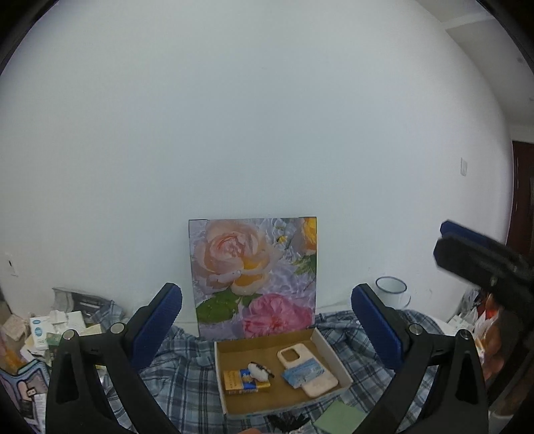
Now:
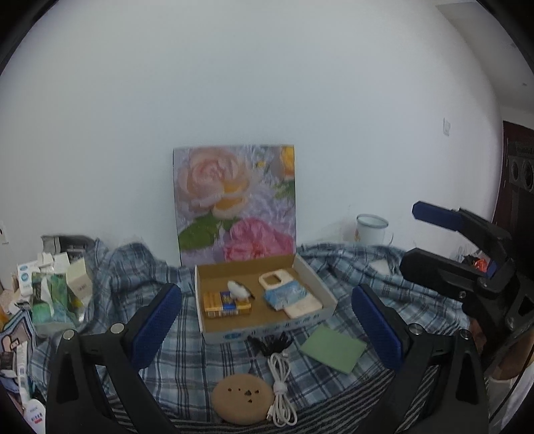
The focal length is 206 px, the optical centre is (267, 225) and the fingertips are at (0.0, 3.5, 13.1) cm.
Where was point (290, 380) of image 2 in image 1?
out of view
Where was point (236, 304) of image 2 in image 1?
[256, 384]
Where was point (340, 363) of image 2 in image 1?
out of view
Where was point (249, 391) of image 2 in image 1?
out of view
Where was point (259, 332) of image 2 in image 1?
[278, 411]
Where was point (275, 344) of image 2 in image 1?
[293, 424]
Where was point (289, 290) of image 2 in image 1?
[307, 370]
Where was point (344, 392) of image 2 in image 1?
out of view
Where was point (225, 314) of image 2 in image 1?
[246, 392]
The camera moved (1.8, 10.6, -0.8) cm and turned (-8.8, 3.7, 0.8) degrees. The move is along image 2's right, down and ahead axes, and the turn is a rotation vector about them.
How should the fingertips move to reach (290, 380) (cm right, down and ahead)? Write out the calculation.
Same point in image 1: out of view, so can't triangulate
Depth by eye ≈ 23.3 cm
Right of the camera ≈ 3.4 cm
Down from the camera ≈ 22.4 cm
Offset = (right, down, depth) - fingertips = (3.4, 22.4, 23.3) - (0.0, 3.5, 13.1) = (3.4, 18.9, 10.2) cm
Between the fingers? no
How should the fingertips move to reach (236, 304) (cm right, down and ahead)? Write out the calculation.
Same point in image 1: (256, 384)
Lens distortion: too large to triangulate
Depth by eye ≈ 34.7 cm
Right of the camera ≈ -5.4 cm
Down from the camera ≈ 14.3 cm
Offset = (right, down, depth) - fingertips = (-5.4, 14.3, 34.7) - (0.0, 3.5, 13.1) = (-5.4, 10.8, 21.6) cm
Between the fingers? no
